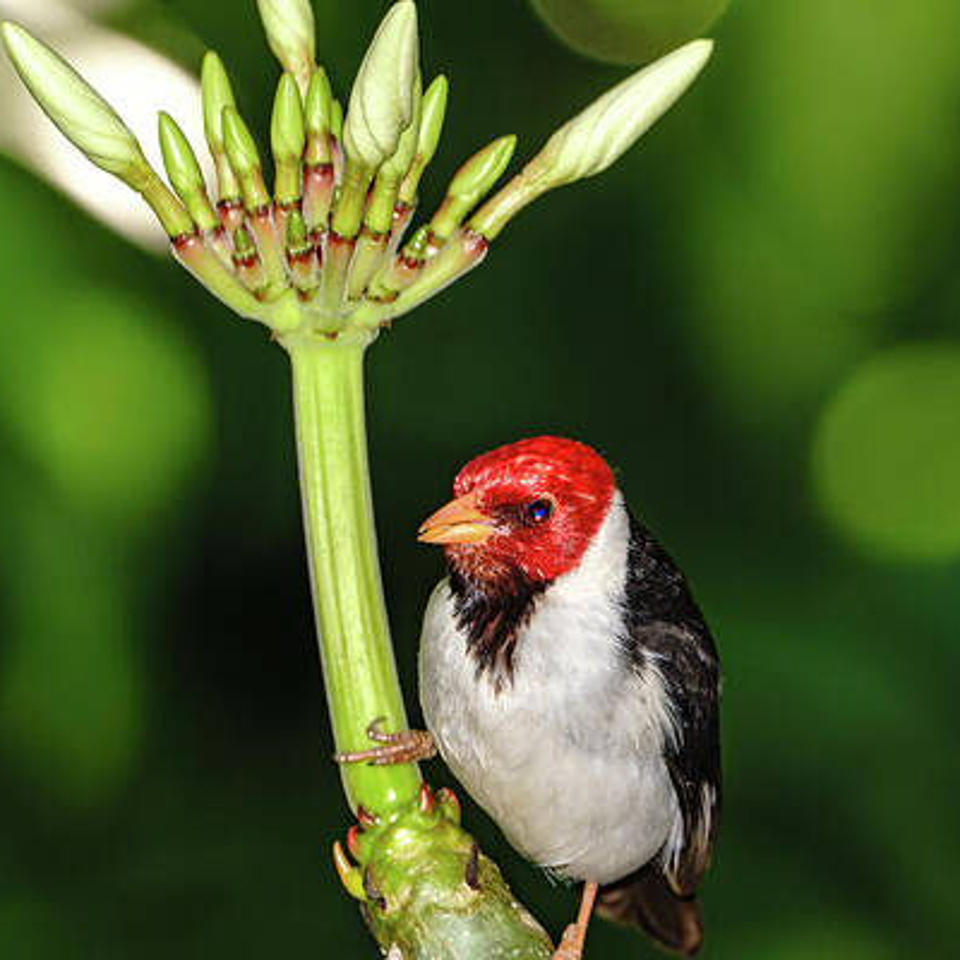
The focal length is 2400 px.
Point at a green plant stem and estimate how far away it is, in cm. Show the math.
Location: (346, 565)
Edge pixels: (318, 339), (380, 814)
Size in pixels = √((380 - 318)² + (814 - 339)²) = 479 px
True size ≈ 8.5 cm
Depth = focal length · true size / size in pixels = 2400 · 8.5 / 479 = 42.6 cm
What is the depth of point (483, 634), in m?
0.541
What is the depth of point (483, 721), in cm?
53.0
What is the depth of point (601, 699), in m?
0.547
